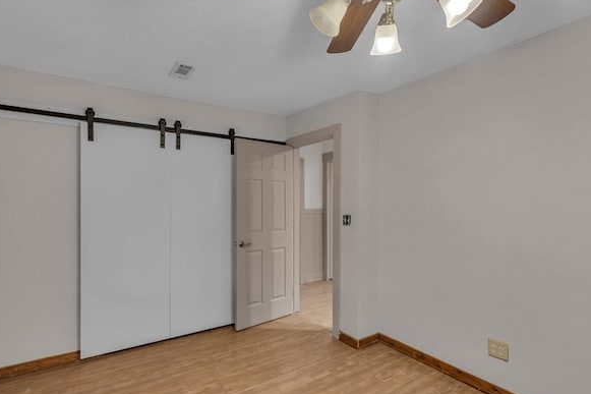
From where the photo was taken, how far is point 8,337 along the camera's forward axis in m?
2.41

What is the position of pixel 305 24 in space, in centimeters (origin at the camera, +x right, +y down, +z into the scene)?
(6, -100, 190)

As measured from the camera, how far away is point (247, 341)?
3088 millimetres

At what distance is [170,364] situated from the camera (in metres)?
2.63

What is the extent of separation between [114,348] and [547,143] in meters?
3.64

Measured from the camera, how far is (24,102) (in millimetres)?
2473

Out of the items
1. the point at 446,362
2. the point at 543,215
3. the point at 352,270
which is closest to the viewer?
the point at 543,215

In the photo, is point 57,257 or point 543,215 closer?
point 543,215

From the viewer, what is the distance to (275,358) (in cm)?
274

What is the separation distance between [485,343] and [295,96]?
257 centimetres

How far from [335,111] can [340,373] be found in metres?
2.33

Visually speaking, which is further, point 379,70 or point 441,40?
point 379,70

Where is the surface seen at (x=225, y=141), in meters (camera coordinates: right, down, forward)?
(-0.75, -0.60, 3.45)

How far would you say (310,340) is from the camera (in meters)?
3.10

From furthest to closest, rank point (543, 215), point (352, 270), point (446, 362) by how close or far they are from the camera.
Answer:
1. point (352, 270)
2. point (446, 362)
3. point (543, 215)

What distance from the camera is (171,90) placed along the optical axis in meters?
2.97

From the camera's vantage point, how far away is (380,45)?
4.94 ft

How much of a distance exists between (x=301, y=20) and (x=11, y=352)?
10.3 feet

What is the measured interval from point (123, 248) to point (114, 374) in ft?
3.27

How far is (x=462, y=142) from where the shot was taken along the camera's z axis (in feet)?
8.03

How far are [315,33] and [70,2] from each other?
133 centimetres

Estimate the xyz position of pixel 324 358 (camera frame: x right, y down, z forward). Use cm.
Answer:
(25, 137, 274)

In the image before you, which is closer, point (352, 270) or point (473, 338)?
point (473, 338)
